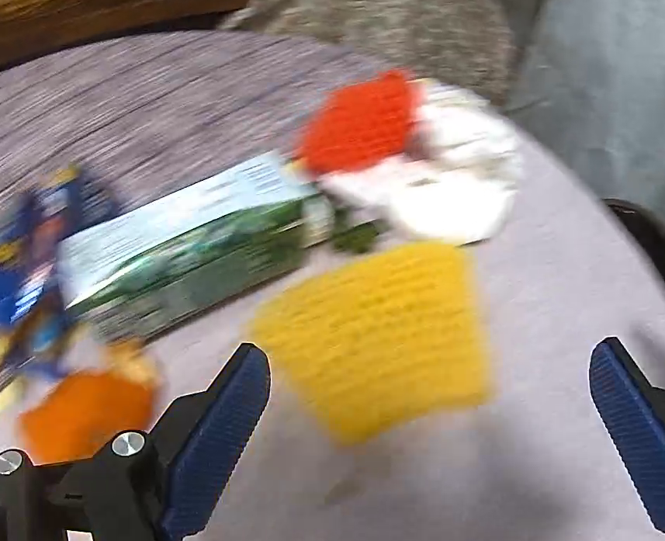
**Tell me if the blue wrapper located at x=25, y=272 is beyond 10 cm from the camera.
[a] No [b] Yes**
b

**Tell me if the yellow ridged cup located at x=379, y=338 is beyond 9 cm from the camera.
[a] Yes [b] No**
a

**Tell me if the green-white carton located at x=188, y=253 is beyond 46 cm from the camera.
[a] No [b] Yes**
a

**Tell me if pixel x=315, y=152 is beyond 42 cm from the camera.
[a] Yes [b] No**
b

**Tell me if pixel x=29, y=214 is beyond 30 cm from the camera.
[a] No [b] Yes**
a

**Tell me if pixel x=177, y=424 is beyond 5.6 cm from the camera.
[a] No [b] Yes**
b

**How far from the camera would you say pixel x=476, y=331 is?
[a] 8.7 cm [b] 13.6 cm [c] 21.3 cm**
c

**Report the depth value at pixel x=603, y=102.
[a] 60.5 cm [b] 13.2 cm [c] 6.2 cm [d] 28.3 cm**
a

